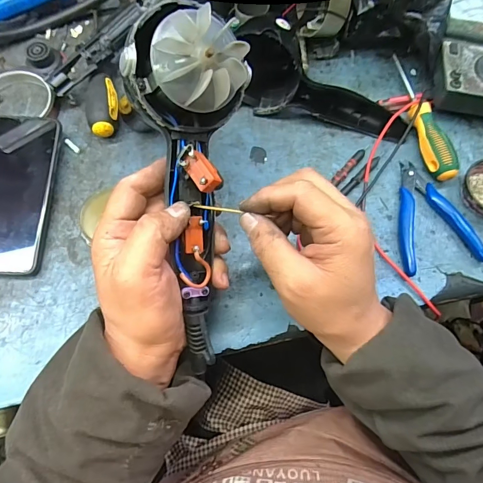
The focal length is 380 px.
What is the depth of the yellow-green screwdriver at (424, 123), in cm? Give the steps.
Edge pixels: (392, 54), (450, 179)
True size across the line of sight ≈ 14.7 cm
Size in pixels = √((450 - 392)² + (179 - 54)²) = 138 px
Depth = focal length × true size / size in pixels = 380 × 14.7 / 138 = 40.5 cm
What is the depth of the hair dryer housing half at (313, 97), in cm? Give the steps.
Edge pixels: (245, 23), (377, 136)
True size across the line of sight ≈ 18.0 cm
Size in pixels = √((377 - 245)² + (136 - 23)²) = 174 px
Depth = focal length × true size / size in pixels = 380 × 18.0 / 174 = 39.3 cm
